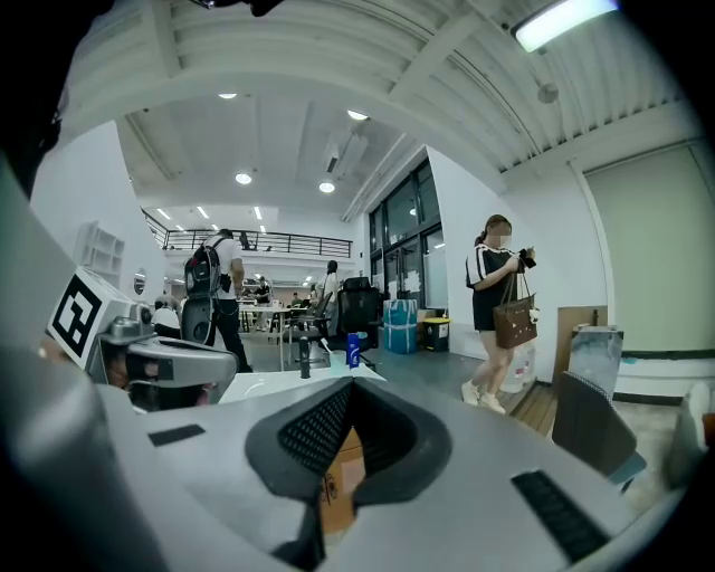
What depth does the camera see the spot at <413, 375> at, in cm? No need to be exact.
around 174 centimetres

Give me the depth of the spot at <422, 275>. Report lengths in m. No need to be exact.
around 3.75 metres

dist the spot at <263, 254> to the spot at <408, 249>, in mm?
around 4535 millimetres

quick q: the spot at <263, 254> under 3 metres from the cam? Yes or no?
no

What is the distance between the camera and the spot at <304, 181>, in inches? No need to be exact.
around 192 inches

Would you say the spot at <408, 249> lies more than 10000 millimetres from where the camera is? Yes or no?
no

